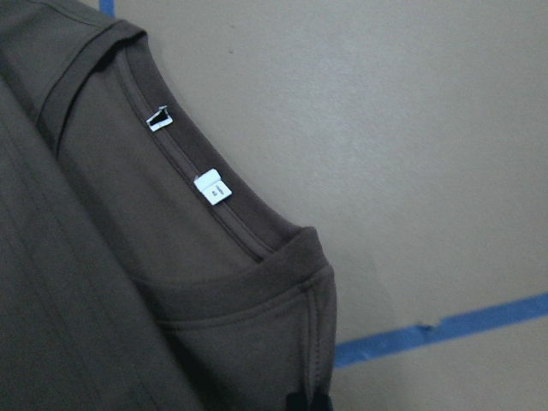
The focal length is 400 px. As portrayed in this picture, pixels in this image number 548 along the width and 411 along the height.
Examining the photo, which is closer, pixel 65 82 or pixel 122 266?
pixel 122 266

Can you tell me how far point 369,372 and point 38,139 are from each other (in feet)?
0.69

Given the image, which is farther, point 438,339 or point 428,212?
point 428,212

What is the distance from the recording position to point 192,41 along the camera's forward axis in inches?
9.73

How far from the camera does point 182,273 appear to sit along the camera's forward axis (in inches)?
7.75

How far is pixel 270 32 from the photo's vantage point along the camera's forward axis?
0.815ft

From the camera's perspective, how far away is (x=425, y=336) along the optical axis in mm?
177

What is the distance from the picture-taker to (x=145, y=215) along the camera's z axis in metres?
0.21

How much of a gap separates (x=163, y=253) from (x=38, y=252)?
6.0cm

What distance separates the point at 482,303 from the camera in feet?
0.60

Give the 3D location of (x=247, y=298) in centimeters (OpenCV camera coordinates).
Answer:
(-1.3, 4.4, 18.4)

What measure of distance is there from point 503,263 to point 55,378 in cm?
21.4

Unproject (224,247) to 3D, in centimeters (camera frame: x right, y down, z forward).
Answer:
(-2.5, 2.2, 19.9)

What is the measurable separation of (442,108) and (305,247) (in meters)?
0.12

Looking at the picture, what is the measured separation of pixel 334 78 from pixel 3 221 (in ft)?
0.64

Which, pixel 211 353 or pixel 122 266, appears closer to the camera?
pixel 211 353

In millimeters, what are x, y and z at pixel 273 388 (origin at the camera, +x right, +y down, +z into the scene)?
(-1, 80, 172)

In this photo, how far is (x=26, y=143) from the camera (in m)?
0.22

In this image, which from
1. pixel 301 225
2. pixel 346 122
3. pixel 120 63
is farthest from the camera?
pixel 120 63

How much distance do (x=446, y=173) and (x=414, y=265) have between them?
0.05 metres

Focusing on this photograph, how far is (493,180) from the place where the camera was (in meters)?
0.20

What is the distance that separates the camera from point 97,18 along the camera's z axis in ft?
0.83

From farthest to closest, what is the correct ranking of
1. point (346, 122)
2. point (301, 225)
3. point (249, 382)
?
point (346, 122)
point (301, 225)
point (249, 382)
